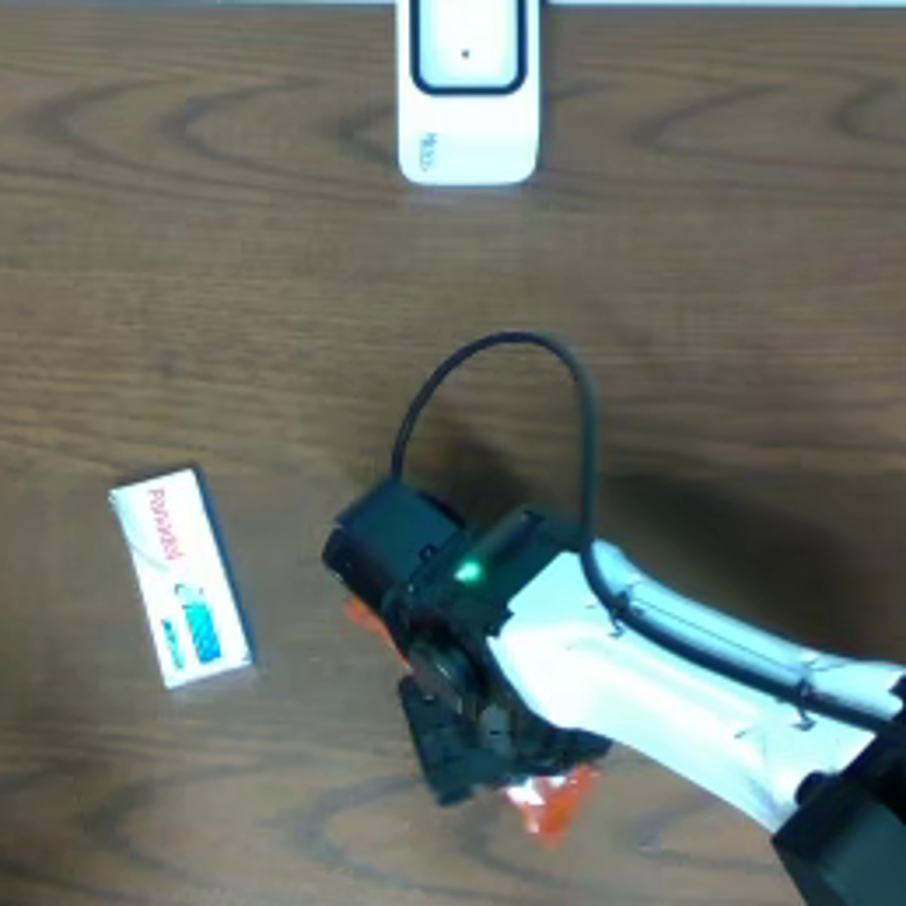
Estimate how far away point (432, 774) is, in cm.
81.2
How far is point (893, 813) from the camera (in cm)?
46.9
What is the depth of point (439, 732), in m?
0.820
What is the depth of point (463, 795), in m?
0.835
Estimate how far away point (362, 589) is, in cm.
75.2
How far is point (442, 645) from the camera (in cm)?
65.5
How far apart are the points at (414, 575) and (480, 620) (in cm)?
9.2
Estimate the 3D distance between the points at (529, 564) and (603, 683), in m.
0.077
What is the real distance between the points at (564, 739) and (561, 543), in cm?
19.8
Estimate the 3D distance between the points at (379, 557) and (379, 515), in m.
0.021
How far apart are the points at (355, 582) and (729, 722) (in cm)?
26.3
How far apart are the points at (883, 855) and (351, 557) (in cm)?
33.9
